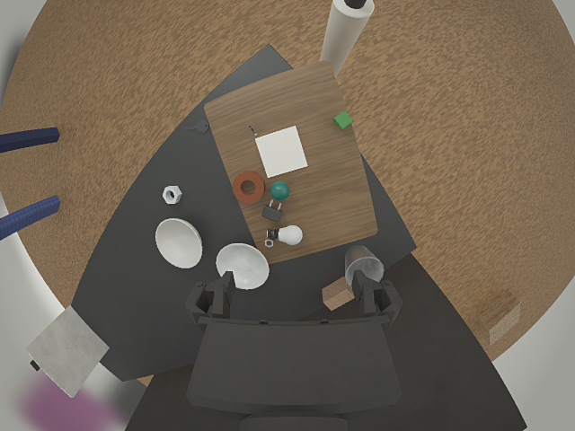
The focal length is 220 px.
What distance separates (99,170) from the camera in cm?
142.9

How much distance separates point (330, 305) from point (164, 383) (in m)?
1.416

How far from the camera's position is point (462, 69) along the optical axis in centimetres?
100.9

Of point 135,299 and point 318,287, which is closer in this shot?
point 318,287

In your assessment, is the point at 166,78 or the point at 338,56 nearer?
the point at 338,56

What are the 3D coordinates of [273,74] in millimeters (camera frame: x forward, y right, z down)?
(391, -28, -287)

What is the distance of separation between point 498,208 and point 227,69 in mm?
2343

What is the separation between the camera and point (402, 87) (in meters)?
1.126

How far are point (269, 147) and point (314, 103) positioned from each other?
13.0 centimetres

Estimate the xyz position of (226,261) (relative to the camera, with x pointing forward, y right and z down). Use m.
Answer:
(0.523, -0.148, 0.113)

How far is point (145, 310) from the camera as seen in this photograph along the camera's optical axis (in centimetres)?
63.8

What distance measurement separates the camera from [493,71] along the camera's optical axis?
0.951 m

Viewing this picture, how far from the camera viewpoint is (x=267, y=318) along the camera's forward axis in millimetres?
591

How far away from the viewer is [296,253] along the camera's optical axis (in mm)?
515

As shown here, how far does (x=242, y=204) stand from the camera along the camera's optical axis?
0.484 meters

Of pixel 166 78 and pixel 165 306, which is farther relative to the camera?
pixel 166 78

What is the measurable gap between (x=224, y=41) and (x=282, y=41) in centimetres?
38.1
